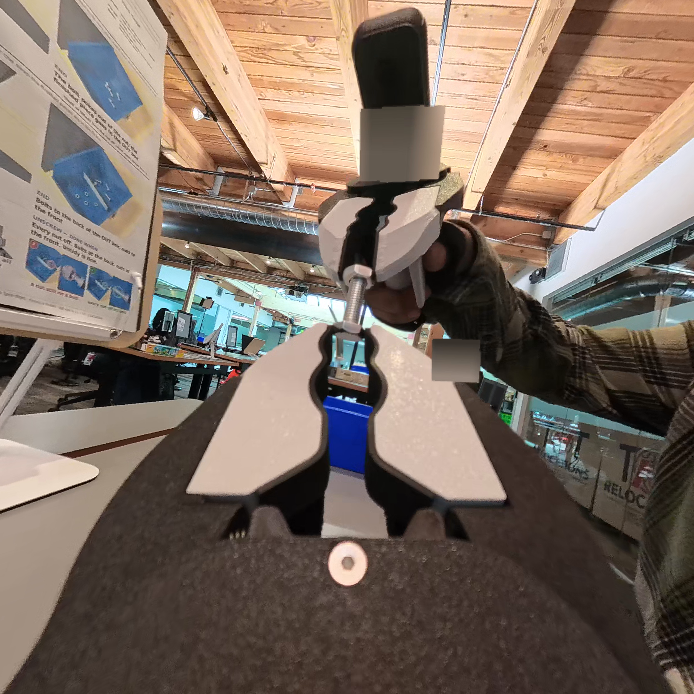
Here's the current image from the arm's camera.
* **the point at (322,355) depth (from camera):** 0.10m
* **estimated depth of the point at (647,120):** 2.51m
* **depth to the point at (46,645):** 0.04m
* **viewer distance to the point at (223,214):** 4.42m
